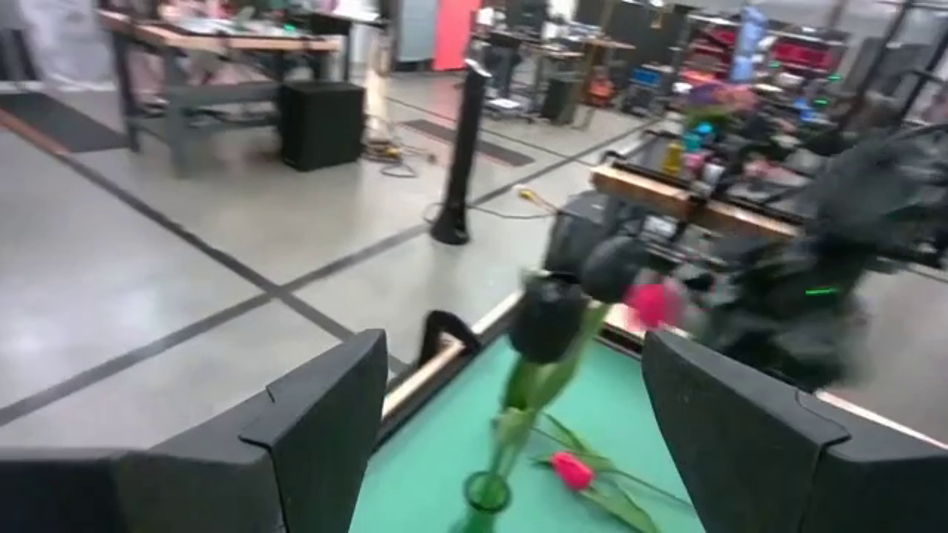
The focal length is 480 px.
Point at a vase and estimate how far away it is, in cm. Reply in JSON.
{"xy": [485, 486], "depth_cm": 36.3}
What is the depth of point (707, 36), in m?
2.831
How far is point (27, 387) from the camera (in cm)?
156.8
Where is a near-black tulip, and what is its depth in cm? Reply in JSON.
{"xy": [551, 305], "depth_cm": 21.6}
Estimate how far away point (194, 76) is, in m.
3.036
